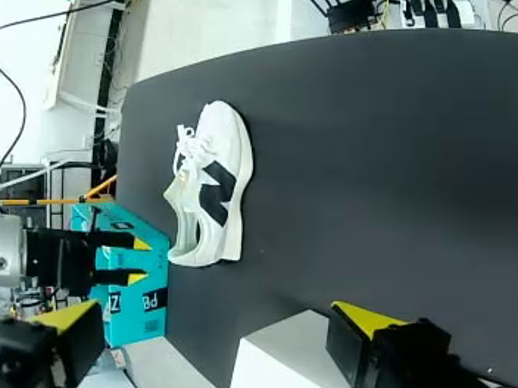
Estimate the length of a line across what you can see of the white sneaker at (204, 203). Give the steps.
Actual size ≈ 28.7 cm
Edge pixels: (196, 267), (219, 101)
Size in the image = √((219 − 196)² + (267 − 101)²) = 168 px
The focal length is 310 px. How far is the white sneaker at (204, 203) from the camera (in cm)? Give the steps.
Depth = focal length × actual size ÷ size in the image = 310 × 28.7 ÷ 168 = 53.0 cm
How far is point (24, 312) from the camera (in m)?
3.033
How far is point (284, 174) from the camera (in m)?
0.465
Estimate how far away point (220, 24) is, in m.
1.795
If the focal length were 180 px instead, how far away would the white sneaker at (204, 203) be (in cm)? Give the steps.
Depth = focal length × actual size ÷ size in the image = 180 × 28.7 ÷ 168 = 30.8 cm
